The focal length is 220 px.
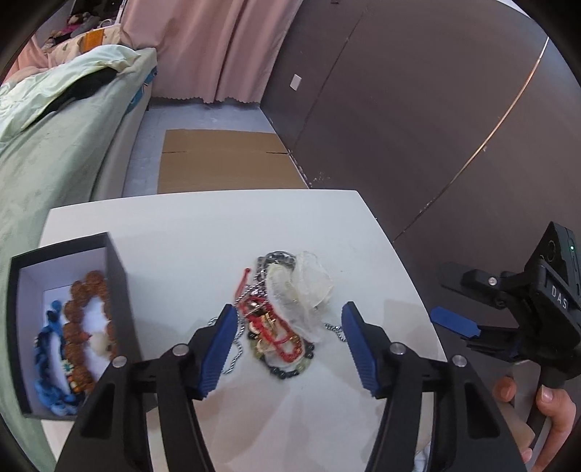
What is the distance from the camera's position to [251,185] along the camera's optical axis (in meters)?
0.950

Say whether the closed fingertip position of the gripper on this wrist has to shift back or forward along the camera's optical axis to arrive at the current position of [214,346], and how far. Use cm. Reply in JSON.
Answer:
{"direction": "back", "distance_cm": 5.0}

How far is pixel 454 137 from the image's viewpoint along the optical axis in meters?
0.432

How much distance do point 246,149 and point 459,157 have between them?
997mm

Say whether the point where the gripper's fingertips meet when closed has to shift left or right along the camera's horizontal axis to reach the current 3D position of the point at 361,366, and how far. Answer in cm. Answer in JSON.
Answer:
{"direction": "right", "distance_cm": 2.9}

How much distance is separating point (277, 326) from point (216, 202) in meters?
0.152

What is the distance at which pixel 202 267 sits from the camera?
19.2cm

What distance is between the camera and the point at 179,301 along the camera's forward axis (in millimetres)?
168

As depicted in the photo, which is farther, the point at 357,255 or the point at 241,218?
the point at 357,255

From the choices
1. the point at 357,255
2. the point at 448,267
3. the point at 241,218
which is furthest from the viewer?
the point at 357,255

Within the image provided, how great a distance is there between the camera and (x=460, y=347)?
0.474 meters

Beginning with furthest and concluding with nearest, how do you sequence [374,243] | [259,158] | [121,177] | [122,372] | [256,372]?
1. [259,158]
2. [121,177]
3. [374,243]
4. [256,372]
5. [122,372]

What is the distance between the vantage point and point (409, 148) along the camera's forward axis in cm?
57.6

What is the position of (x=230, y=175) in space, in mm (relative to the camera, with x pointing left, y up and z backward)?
(270, 330, -944)

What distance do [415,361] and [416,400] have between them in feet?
0.062

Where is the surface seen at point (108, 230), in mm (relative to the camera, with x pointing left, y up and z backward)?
(185, 19, -170)

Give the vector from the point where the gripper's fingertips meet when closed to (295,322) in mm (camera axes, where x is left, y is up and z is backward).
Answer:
(-4, -25, -42)

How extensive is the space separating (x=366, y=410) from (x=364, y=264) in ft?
0.558

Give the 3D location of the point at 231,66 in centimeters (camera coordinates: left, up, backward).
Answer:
(38.3, 117.6, -104.5)

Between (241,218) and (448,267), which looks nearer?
(448,267)

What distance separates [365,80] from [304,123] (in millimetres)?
450

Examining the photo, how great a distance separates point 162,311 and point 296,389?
12.7 cm

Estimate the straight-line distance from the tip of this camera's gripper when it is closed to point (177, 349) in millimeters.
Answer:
73

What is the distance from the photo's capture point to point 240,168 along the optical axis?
0.989 meters

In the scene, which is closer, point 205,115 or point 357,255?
point 357,255

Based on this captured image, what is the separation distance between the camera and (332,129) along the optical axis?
0.865 meters

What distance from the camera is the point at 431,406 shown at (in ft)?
0.581
